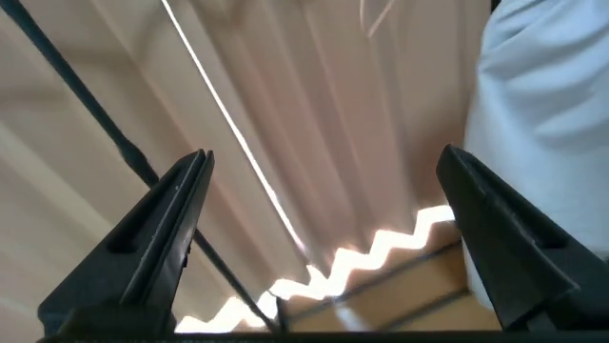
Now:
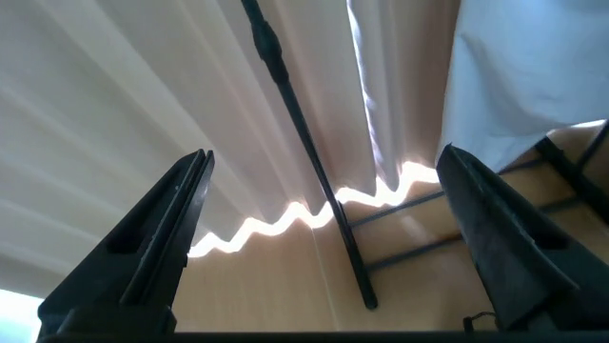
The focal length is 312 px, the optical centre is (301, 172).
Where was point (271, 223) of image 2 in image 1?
[210, 322]
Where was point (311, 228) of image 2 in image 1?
[250, 325]
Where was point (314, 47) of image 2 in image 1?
[213, 151]
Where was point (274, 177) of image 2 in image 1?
[204, 272]
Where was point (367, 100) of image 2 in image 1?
[275, 193]
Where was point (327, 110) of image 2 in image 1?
[241, 203]
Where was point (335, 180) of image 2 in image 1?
[270, 272]
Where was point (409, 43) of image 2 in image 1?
[299, 143]
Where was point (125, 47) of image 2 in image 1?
[35, 160]
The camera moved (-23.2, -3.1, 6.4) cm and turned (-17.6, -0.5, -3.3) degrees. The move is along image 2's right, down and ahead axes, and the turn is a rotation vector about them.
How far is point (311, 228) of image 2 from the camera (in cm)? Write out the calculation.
Same point in image 1: (250, 325)
Lens distortion: small
Without the rotation = (250, 325) rotated by (17.6, 0.5, 3.3) degrees = (252, 216)
Shift in x = 252 - 311 = -59 px
Pixels from centre = 252 - 301 = -49 px
Depth = (focal length * move right - pixels from centre * move ahead) / shift = (312 * (-23.2) - (-49) * 6.4) / (-59) = (-7238.4 - (-313.6)) / (-59) = -6924.8 / (-59) = 117.4 cm
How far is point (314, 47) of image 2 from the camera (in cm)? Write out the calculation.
Same point in image 1: (213, 151)
Lens distortion: small
Without the rotation = (213, 151) rotated by (17.6, 0.5, 3.3) degrees = (214, 44)
Shift in x = 214 - 314 = -100 px
Pixels from centre = 214 - 301 = -87 px
Depth = (focal length * move right - pixels from centre * move ahead) / shift = (312 * (-23.2) - (-87) * 6.4) / (-100) = (-7238.4 - (-556.8)) / (-100) = -6681.6 / (-100) = 66.8 cm
